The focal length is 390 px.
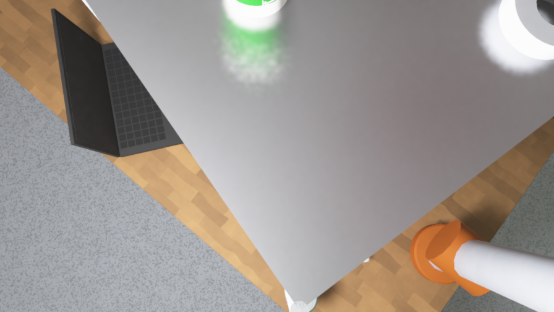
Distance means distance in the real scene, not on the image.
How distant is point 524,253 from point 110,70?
963mm

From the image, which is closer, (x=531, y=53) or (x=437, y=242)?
(x=531, y=53)

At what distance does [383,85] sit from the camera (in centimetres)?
27.4

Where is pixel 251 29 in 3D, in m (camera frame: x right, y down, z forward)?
(-0.018, -0.090, 0.279)

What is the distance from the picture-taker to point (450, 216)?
0.959 meters

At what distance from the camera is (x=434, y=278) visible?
89.9 cm

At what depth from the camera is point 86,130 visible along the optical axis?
837 mm

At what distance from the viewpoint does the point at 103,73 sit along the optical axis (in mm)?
980

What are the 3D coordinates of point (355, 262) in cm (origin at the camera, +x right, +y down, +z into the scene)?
(5.1, 6.8, 25.3)

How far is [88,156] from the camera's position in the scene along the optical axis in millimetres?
1884

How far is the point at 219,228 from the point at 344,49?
0.736 meters

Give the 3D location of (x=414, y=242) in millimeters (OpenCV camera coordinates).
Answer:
(323, 204, 922)

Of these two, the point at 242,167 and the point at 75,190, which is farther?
the point at 75,190

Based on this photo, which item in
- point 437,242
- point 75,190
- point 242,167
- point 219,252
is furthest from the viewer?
point 75,190

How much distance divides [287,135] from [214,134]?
0.049m

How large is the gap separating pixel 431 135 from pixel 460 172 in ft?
0.101

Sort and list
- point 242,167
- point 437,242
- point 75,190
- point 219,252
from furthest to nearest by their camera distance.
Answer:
point 75,190 > point 219,252 > point 437,242 > point 242,167

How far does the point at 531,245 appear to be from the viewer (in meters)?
1.844

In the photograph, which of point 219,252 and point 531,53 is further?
point 219,252

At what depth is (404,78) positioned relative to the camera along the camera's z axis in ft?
0.902

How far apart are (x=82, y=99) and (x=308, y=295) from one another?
0.775m

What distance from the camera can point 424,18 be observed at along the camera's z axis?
28.3cm

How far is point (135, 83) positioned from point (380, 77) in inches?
33.28
